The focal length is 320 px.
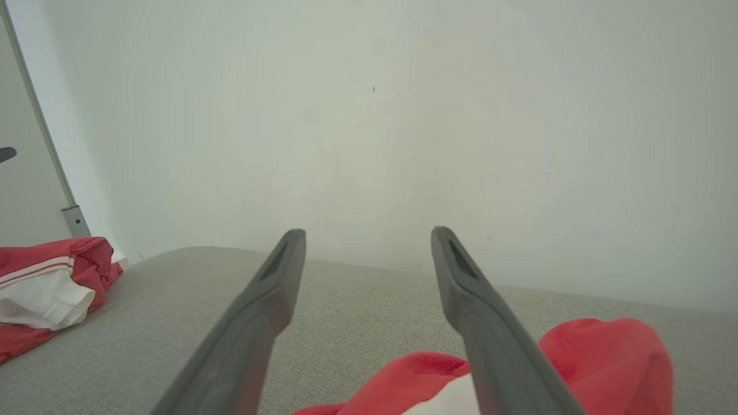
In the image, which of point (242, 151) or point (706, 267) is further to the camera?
point (242, 151)

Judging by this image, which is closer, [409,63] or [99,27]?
[409,63]

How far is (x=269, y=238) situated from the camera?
0.718 m

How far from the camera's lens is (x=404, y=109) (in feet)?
1.679

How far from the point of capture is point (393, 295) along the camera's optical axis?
1.179ft

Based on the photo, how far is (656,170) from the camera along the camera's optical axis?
1.263 ft

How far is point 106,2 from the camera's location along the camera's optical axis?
0.739 metres

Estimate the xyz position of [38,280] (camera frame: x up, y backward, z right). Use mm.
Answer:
(-82, -348, -375)

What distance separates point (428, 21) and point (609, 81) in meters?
0.254

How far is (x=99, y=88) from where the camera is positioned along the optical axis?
2.781ft

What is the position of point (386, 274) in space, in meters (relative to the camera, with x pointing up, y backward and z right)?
(-0.091, -0.419, 0.026)

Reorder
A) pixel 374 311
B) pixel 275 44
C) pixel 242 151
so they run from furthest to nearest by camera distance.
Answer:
pixel 242 151, pixel 275 44, pixel 374 311

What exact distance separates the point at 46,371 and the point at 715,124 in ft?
2.554

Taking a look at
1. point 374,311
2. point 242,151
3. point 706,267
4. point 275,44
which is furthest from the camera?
point 242,151

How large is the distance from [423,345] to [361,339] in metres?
0.057

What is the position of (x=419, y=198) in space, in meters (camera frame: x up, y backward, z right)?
(0.014, -0.538, 0.088)

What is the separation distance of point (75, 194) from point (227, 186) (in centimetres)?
59.1

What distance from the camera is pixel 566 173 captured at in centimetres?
43.2

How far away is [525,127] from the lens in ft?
1.449

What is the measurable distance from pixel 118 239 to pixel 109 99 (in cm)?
44.6

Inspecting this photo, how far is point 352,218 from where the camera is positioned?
0.607 meters

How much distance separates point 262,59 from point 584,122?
546 mm
